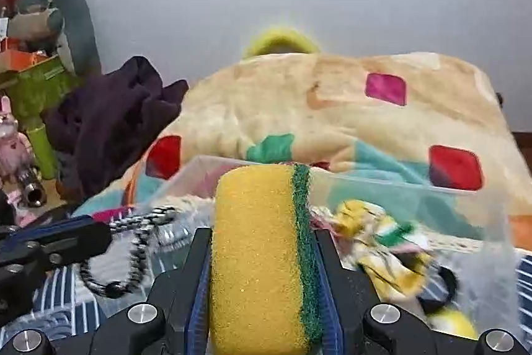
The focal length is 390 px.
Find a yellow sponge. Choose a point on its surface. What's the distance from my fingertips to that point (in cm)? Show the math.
Where the fingertips would meet: at (261, 255), depth ≈ 12.9 cm
Yellow sponge: at (261, 293), depth ≈ 9.5 cm
Ahead = object depth - fingertip depth = 9.5 - 12.9 = -3.4 cm
Right of the fingertips ≈ 0.0 cm
Down from the fingertips ≈ 0.1 cm
Straight-line distance = √(ahead² + right² + down²) = √((-3.4)² + 0.0² + 0.1²) = 3.4 cm
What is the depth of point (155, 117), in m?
0.78
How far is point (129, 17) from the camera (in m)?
1.61
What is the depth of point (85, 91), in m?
0.89
